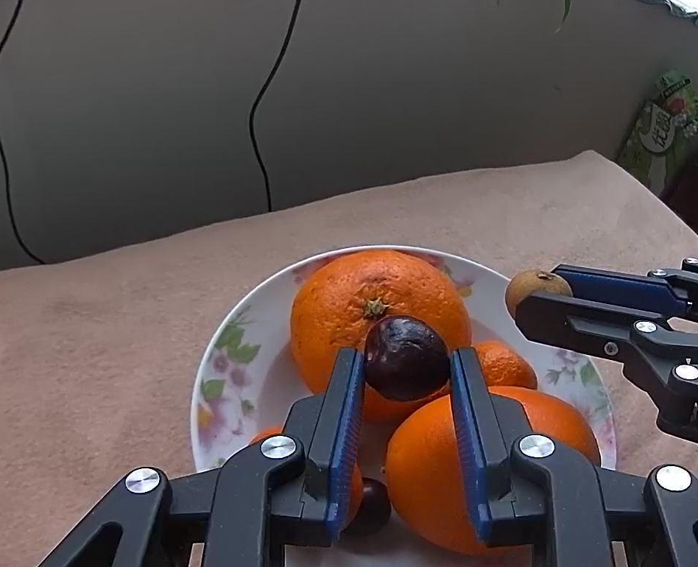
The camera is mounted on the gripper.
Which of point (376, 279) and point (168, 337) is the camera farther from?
My answer is point (168, 337).
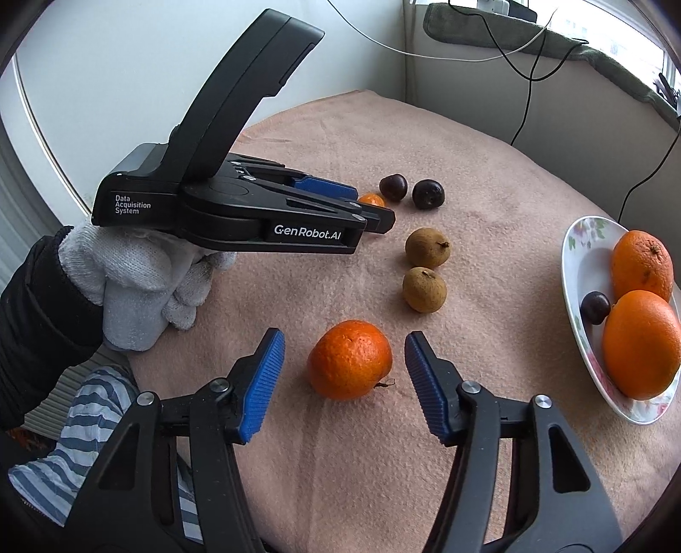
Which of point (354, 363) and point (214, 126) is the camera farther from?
My answer is point (354, 363).
